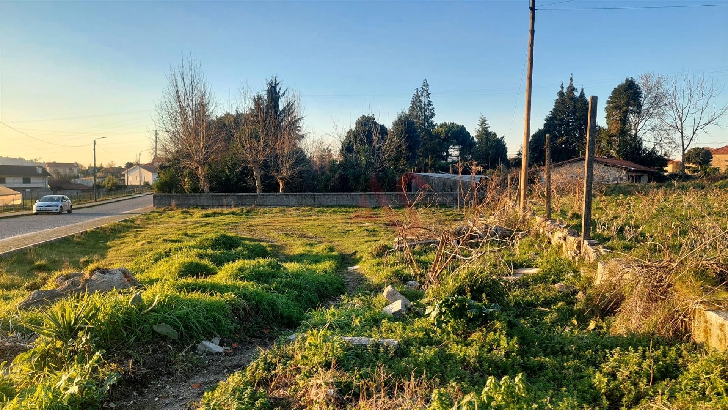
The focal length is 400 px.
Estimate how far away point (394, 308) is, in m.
5.066
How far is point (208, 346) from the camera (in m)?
4.512
